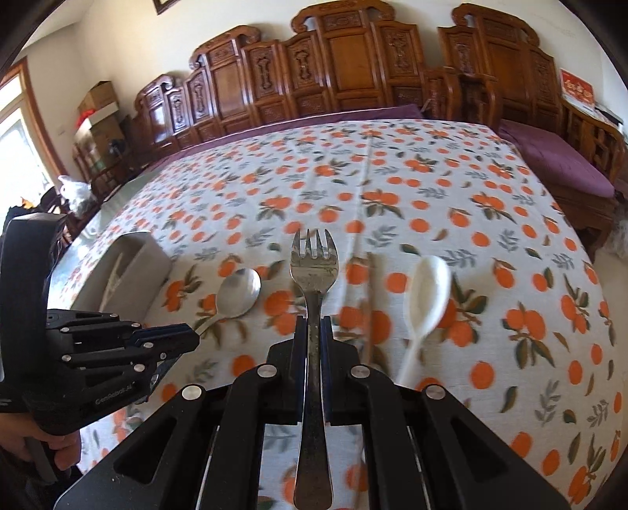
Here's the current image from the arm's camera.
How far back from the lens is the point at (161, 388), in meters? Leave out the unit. 0.168
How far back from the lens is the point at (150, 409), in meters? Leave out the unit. 0.153
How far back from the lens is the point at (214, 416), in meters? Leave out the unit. 0.063
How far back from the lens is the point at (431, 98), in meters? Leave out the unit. 0.681
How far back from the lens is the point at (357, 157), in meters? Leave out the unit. 0.362
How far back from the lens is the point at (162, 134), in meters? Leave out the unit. 1.365
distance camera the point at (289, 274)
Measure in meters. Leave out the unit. 0.226
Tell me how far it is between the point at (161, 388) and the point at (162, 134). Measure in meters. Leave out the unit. 1.900
